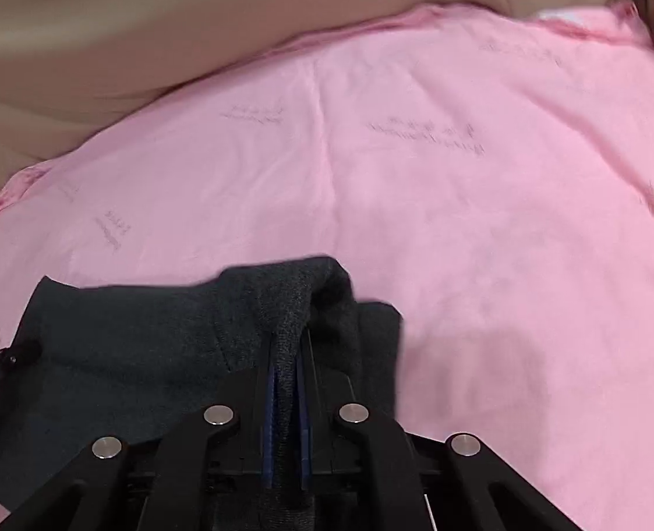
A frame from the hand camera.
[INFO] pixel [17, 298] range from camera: 34.7 centimetres
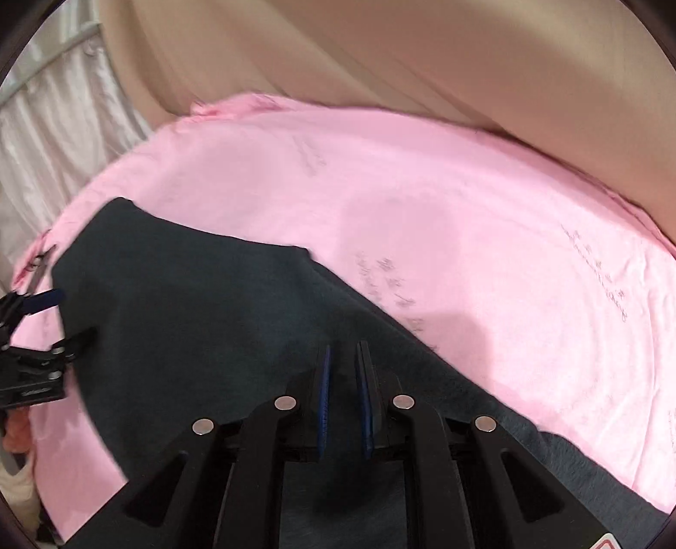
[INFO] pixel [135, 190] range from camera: 34.8 centimetres
